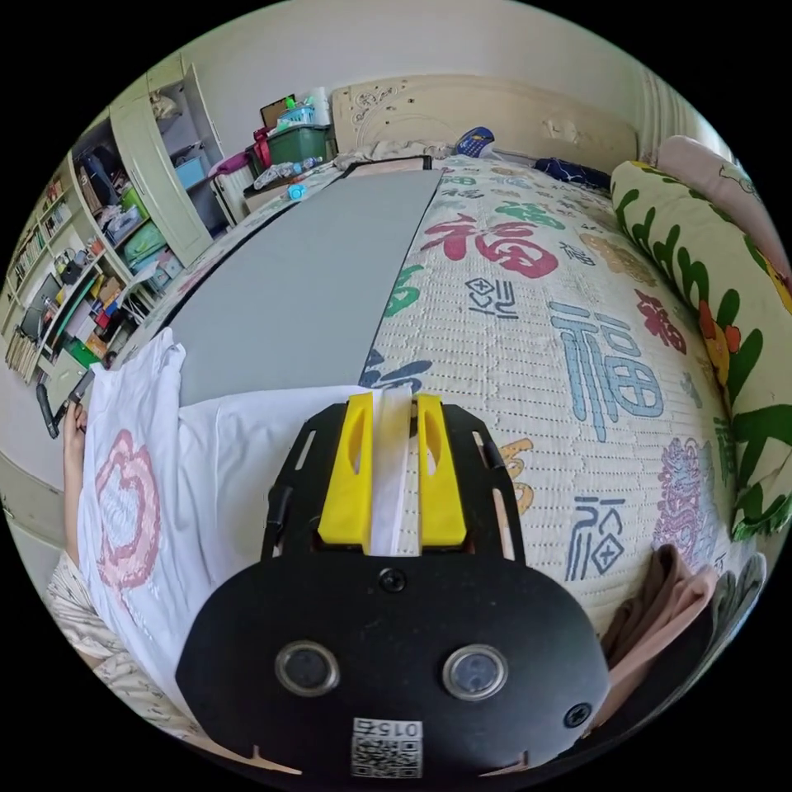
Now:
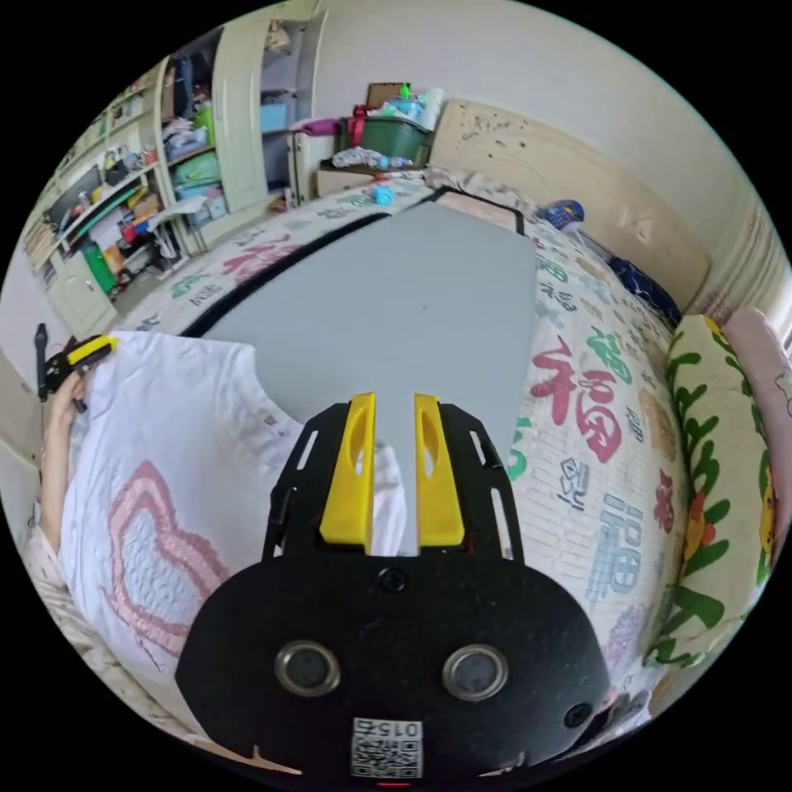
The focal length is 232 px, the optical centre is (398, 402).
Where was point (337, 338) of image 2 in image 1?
[249, 283]
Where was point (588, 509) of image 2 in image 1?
[527, 317]
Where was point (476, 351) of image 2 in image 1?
[360, 243]
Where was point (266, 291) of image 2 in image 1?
[205, 286]
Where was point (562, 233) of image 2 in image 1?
[478, 158]
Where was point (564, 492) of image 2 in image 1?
[480, 305]
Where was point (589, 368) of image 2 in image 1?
[498, 223]
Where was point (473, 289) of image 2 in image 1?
[364, 213]
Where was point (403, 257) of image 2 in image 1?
[306, 220]
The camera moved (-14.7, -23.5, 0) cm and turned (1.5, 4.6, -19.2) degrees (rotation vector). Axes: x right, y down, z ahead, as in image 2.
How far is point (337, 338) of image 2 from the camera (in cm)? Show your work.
In image 1: (249, 283)
Lens distortion: too large to triangulate
Depth by eye ≈ 39.3 cm
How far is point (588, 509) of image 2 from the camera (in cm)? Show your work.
In image 1: (527, 317)
Lens distortion: too large to triangulate
Depth by eye ≈ 29.7 cm
